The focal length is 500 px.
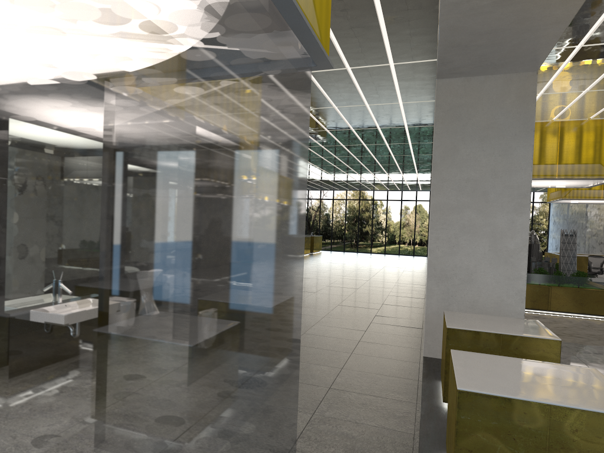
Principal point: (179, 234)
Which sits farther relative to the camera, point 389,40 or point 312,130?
point 312,130

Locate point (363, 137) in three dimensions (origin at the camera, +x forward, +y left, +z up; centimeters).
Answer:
(1920, -703, 370)

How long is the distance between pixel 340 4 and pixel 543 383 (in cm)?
594

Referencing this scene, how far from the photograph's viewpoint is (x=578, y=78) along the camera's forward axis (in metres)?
11.0

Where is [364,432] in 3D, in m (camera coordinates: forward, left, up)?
(6.09, -2.23, -2.39)

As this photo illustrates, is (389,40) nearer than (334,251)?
Yes

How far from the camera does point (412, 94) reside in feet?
42.2

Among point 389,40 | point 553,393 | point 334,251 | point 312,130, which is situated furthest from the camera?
point 334,251

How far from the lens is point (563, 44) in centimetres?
907

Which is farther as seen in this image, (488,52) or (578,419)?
(488,52)

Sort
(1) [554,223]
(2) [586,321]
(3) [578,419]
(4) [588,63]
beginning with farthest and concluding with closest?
(1) [554,223] → (2) [586,321] → (4) [588,63] → (3) [578,419]

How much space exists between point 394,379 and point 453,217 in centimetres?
345

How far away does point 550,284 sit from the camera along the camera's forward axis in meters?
15.9

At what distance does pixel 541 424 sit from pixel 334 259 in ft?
110

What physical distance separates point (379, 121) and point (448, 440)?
1301cm

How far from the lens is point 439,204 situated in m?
9.67

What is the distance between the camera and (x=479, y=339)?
6746 mm

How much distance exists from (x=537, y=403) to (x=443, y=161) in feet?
21.8

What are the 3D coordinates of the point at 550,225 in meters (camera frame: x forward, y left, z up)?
(40.55, -29.88, 0.74)

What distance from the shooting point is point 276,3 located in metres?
3.15

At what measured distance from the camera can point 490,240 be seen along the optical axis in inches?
366

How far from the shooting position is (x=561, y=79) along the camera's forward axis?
11.1 metres

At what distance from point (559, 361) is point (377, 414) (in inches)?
92.1
